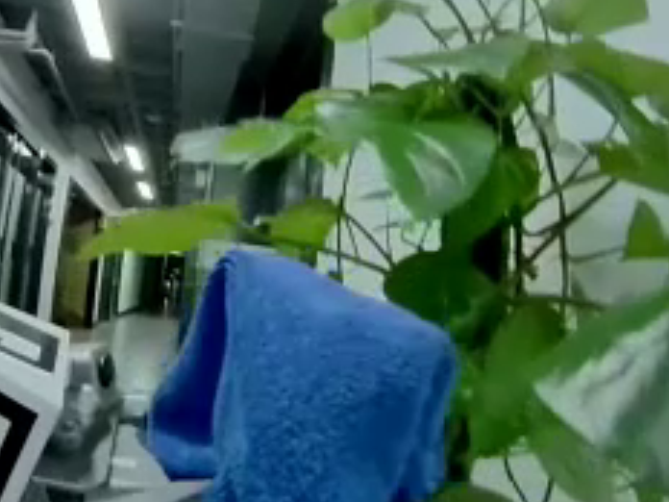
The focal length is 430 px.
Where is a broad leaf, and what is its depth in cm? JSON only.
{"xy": [162, 229], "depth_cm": 45.8}
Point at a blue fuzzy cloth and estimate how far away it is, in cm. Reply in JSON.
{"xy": [304, 393], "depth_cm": 8.5}
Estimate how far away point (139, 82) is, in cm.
413.1
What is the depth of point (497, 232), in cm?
42.9
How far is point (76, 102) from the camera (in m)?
4.421
